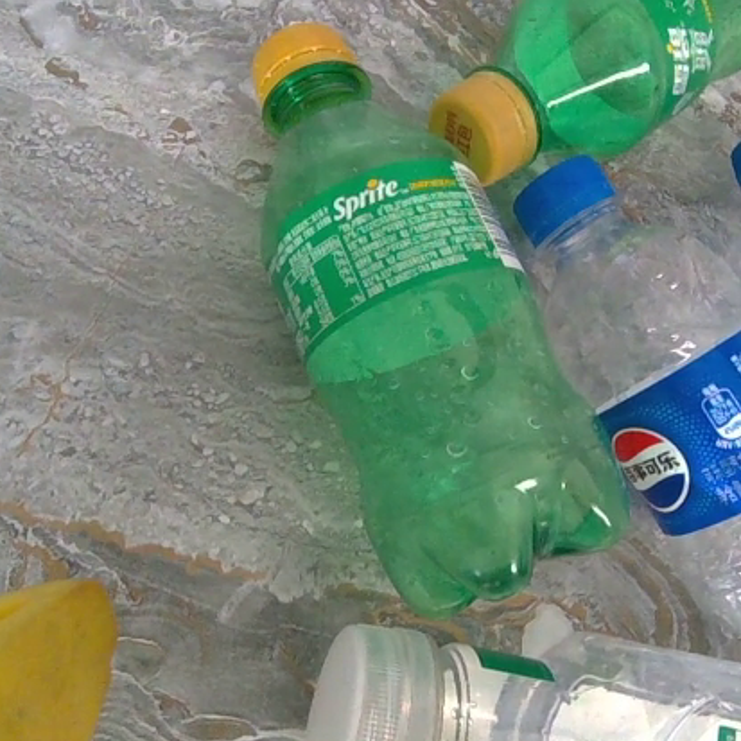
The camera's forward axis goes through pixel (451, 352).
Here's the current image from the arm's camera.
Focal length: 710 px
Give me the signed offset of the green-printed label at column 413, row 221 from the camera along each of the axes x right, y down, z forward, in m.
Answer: -0.009, -0.030, 0.160
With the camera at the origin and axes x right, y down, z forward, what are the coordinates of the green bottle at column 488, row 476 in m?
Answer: 0.008, 0.026, 0.147
